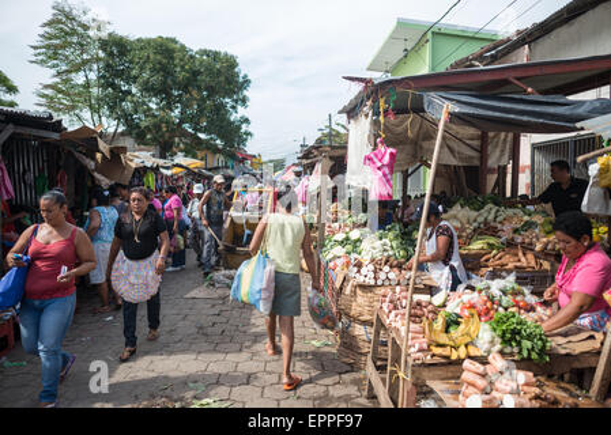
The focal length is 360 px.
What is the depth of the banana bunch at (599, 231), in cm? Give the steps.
Edge pixels: (600, 222), (600, 243)
Physical size ≈ 31.5 cm
Size in the image = 243 - 222 = 21 px
Distance from the camera = focal length × physical size / size in the image = 360 × 31.5 / 21 = 540.0 cm
